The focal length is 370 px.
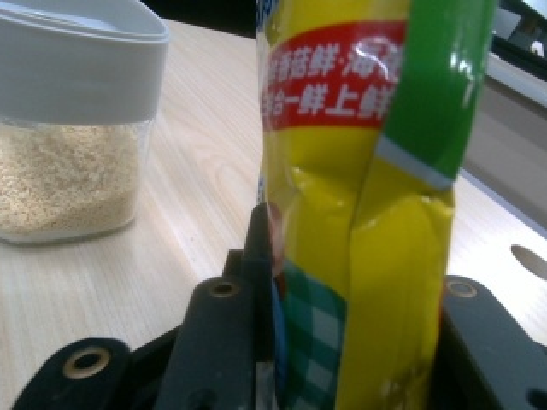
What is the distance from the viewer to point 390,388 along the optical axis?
61 millimetres

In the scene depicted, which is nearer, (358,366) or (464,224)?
(358,366)

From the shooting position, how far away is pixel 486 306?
0.07 metres

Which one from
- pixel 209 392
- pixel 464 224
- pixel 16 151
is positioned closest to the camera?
pixel 209 392

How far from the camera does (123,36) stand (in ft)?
0.45

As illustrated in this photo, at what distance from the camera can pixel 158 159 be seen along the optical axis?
26.7cm

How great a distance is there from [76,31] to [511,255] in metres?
0.38

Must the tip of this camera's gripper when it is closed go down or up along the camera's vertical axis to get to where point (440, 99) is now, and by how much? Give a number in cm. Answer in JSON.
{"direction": "up", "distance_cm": 2.1}

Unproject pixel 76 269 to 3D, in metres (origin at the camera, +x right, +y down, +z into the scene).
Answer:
(-0.092, 0.030, 0.176)

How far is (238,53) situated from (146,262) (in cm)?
41.8

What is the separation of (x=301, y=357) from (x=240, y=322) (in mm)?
13

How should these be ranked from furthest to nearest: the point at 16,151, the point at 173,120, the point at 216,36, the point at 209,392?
the point at 216,36
the point at 173,120
the point at 16,151
the point at 209,392

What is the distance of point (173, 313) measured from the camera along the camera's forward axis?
0.18 m

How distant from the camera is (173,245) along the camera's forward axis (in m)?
0.21

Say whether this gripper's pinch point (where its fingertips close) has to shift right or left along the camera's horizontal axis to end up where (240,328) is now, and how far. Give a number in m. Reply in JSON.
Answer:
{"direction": "left", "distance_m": 0.018}

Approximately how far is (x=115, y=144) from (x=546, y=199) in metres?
1.37

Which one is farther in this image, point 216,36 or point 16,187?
point 216,36

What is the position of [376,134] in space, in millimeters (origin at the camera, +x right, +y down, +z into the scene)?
(15, -10, 54)

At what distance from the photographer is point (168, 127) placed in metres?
0.31

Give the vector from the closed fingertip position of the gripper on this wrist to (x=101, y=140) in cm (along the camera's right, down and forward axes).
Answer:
(-8.5, -3.4, 4.8)

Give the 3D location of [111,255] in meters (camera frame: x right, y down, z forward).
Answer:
(-0.081, 0.025, 0.189)

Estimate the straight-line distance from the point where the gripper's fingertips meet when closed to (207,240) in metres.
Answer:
0.12

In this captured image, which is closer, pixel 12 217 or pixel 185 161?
pixel 12 217

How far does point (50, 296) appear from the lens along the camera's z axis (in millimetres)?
162

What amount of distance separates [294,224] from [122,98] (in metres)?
0.12

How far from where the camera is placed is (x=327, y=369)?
0.06 m

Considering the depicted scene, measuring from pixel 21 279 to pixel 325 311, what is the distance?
0.16 metres
